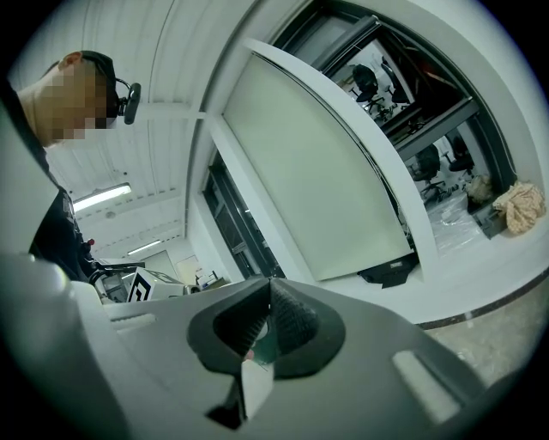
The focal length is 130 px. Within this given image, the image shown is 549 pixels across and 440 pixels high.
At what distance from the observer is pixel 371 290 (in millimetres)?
595

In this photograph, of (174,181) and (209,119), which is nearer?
(209,119)

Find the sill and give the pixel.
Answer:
[480, 279]

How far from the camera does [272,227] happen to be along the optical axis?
996 mm

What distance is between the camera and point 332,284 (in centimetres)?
90.8

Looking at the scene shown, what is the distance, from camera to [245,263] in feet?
7.044

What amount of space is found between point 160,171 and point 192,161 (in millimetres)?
590

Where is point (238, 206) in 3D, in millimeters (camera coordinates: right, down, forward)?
(-539, -148, 1850)

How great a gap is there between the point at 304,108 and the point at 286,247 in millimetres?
981

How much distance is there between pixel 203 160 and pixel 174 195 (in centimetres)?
114.6

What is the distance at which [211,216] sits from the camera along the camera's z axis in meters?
2.327

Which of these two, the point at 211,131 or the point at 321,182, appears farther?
the point at 211,131

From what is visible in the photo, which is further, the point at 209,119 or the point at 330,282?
the point at 209,119

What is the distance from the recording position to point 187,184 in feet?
7.030

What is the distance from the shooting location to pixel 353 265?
76.1 cm

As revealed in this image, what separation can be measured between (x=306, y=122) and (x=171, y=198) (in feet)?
8.877

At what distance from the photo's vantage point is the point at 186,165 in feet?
5.596

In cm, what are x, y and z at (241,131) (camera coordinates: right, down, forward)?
(-31.6, -80.2, 108.0)
